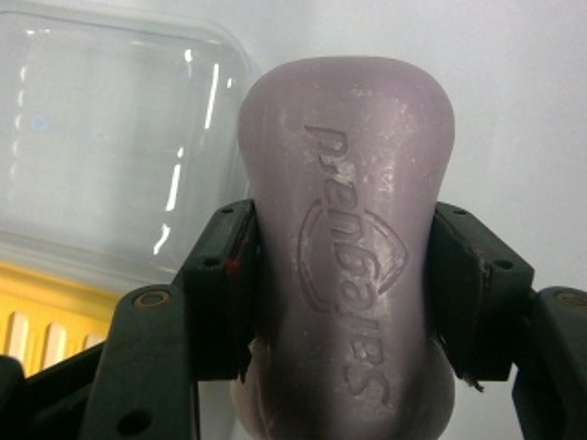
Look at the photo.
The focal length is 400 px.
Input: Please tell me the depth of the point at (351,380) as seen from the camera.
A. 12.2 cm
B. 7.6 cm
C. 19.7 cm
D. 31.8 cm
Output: B.
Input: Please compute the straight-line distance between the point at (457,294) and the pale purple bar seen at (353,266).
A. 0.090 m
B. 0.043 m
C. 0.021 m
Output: C.
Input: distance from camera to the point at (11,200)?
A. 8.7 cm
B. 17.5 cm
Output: B.
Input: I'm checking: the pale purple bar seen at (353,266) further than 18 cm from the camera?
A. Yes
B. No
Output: B.
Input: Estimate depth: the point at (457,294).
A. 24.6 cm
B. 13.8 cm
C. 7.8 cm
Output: C.
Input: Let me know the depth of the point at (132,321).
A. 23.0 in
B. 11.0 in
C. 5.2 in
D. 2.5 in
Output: D.
